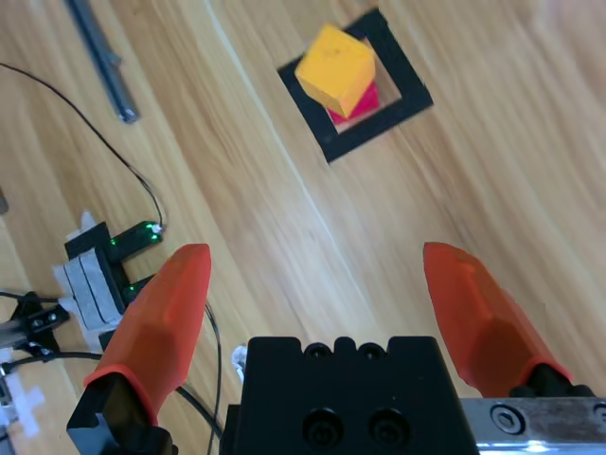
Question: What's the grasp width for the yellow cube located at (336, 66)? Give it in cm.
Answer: 5.2

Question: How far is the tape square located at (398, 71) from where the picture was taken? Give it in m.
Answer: 0.319

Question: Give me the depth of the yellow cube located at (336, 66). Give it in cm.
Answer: 25.0

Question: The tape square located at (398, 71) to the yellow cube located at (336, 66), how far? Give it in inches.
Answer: 3.7

